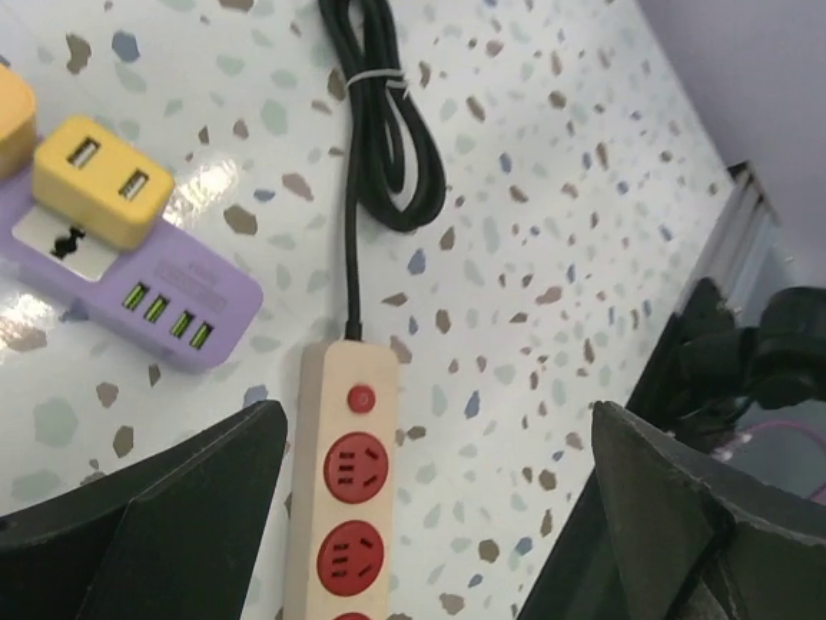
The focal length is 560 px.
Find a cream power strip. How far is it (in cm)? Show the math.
Pixel: (335, 604)
Edges: (293, 498), (393, 504)
Span in the image = √((393 − 293)² + (504 − 498)²) = 100 px
Physical span ≈ 5.2 cm
Distance from the camera = focal length × physical span / span in the image = 560 × 5.2 / 100 = 29.1 cm
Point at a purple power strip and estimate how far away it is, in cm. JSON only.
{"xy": [202, 287], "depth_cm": 25.5}
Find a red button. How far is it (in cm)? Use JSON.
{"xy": [361, 400], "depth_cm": 29.7}
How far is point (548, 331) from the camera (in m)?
0.436
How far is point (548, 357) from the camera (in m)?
0.433
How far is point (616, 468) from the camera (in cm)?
12.6
